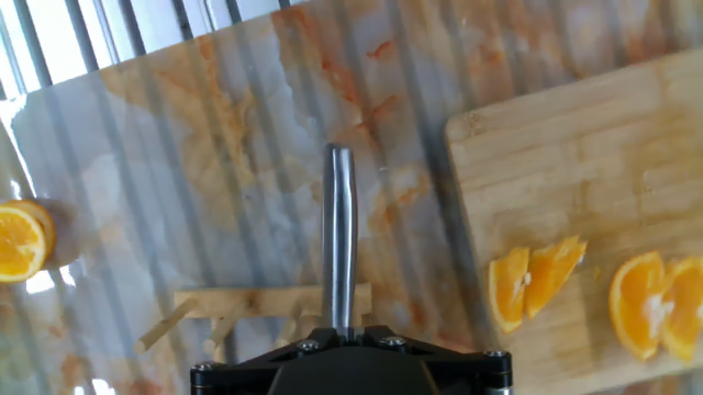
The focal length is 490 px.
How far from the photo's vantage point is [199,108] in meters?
0.400

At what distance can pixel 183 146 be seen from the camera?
0.403 metres

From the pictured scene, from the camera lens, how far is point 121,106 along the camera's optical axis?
0.401m

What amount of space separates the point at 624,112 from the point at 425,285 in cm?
20.3

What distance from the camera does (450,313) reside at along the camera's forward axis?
1.353 feet

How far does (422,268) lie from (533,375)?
0.121 metres

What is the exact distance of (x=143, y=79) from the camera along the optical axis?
399mm

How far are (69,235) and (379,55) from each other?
0.294m

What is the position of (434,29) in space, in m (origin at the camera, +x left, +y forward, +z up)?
(-0.061, 0.390, 0.137)

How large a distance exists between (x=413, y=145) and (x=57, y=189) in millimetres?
293

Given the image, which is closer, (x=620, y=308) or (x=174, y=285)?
(x=620, y=308)

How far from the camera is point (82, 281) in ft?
1.365

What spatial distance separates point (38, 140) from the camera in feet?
1.329

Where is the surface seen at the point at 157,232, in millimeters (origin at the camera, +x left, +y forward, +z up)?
(164, 411, -23)

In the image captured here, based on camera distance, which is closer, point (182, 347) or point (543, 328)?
point (543, 328)

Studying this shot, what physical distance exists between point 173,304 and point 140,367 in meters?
0.062

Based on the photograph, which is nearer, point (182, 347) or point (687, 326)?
point (687, 326)

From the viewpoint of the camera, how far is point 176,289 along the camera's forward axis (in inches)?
16.37

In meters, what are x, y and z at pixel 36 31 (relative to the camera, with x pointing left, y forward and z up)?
(0.256, 0.397, 0.139)

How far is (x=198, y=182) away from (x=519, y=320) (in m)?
0.274

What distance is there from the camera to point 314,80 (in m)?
0.396
